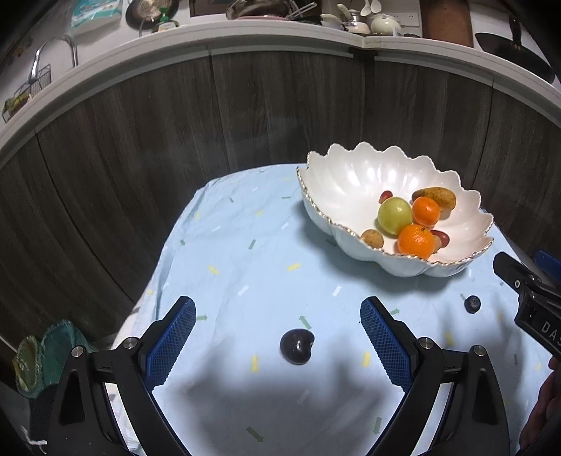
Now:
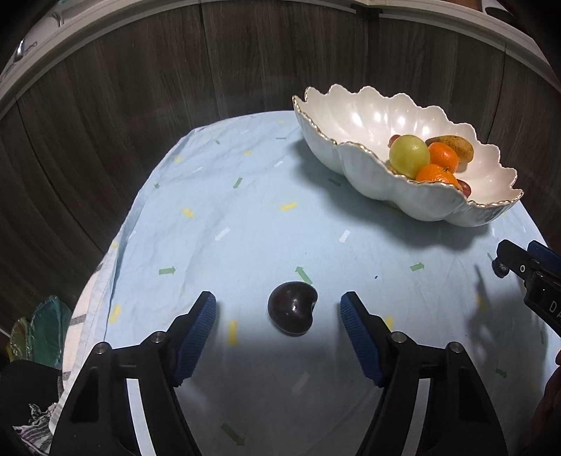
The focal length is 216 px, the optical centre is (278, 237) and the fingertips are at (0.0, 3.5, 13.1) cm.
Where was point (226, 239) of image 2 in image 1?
[246, 294]
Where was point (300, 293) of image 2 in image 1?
[302, 336]
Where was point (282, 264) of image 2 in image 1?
[289, 314]
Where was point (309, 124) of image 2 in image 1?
[309, 203]
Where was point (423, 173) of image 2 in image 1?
[404, 233]
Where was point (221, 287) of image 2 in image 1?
[244, 331]
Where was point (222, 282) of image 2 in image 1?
[245, 328]
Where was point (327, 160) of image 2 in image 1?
[323, 228]
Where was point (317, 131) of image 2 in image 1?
[316, 209]
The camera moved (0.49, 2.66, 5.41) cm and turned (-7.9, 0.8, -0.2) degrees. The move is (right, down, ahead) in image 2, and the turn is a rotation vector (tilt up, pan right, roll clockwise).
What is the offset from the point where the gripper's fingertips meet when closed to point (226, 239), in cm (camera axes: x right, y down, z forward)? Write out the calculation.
In image 1: (246, 294)
Lens distortion: too large to triangulate
Depth ≈ 16.6 cm
Right of the camera = (x − centre x) × depth / focal length = (226 − 278) × 16.6 / 216 = -4.0 cm
Down from the camera = (y − centre y) × depth / focal length = (239 − 237) × 16.6 / 216 = 0.2 cm
From the fingertips = (right, down, depth) − fingertips = (-4.0, 0.2, 16.6) − (0.0, 3.5, 13.1) = (-4.0, -3.3, 3.5) cm
Would closing now pinch that exact spot? no
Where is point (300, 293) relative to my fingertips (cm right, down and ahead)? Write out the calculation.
In image 1: (302, 336)
Lens distortion: too large to triangulate
Depth ≈ 11.4 cm
Right of the camera = (x − centre x) × depth / focal length = (300 − 278) × 11.4 / 216 = 1.2 cm
Down from the camera = (y − centre y) × depth / focal length = (293 − 237) × 11.4 / 216 = 3.0 cm
From the fingertips = (right, down, depth) − fingertips = (1.2, 3.0, 11.4) − (0.0, 3.5, 13.1) = (1.2, -0.5, -1.7) cm
Would closing now pinch that exact spot? yes
